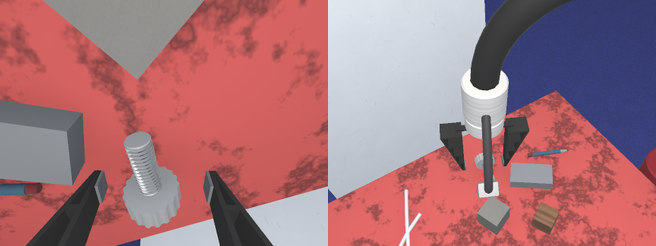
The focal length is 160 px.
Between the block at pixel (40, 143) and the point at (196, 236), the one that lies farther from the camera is the point at (196, 236).
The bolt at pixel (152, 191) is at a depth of 10.2 centimeters.
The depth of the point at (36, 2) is 7.3 centimeters.
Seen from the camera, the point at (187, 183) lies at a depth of 13.9 centimeters.
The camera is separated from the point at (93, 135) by 11.0 centimeters.
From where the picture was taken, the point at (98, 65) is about 8.8 centimeters away.
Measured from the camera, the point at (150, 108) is 10.2 centimeters away.
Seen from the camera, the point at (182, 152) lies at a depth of 12.1 centimeters.
